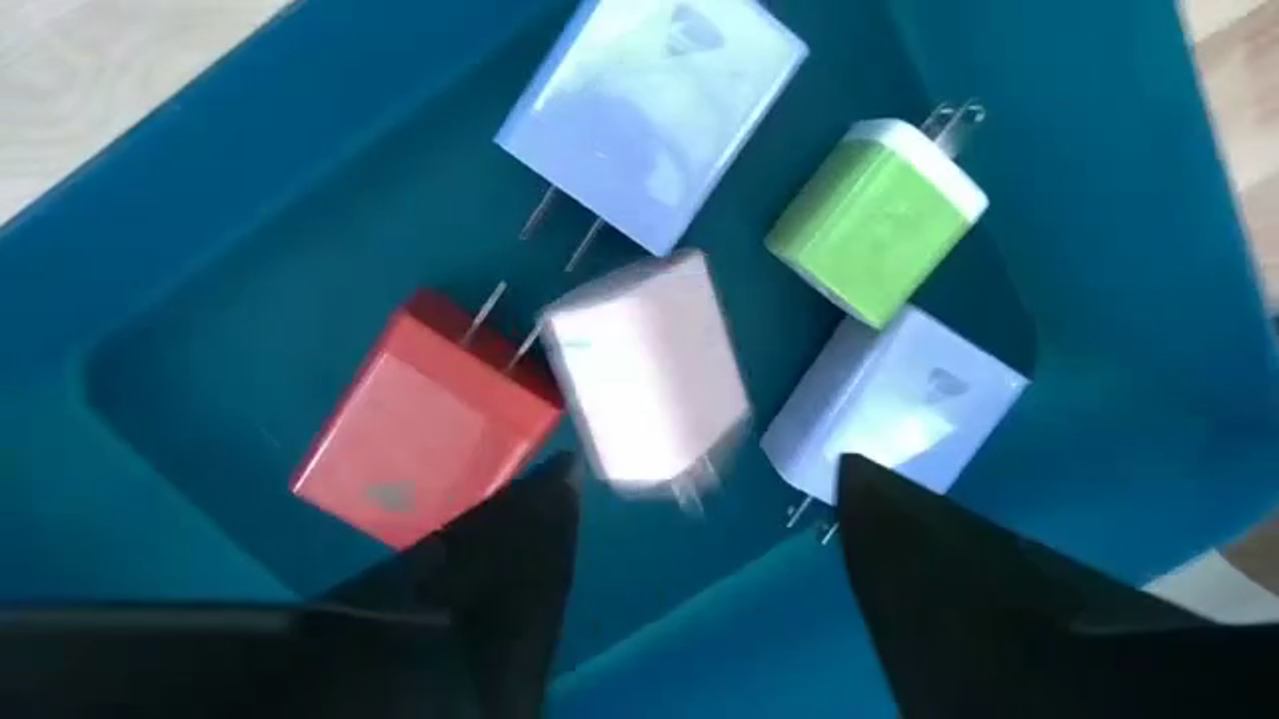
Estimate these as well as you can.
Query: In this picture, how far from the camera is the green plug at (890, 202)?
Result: 150 millimeters
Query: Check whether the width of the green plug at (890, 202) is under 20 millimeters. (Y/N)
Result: N
